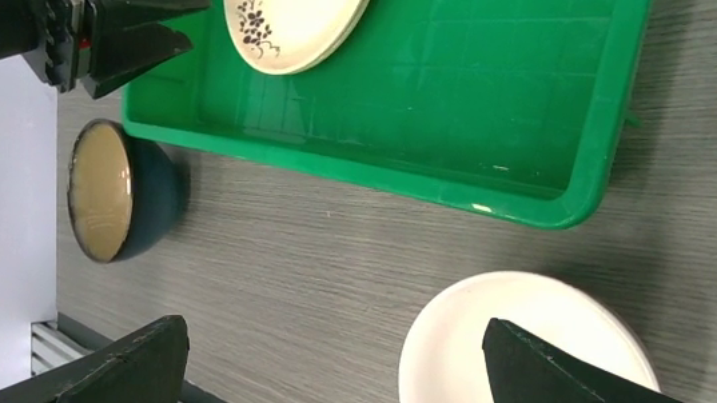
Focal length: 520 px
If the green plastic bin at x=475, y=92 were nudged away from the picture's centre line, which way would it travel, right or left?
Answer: right
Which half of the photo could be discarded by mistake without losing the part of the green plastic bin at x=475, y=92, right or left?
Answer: left
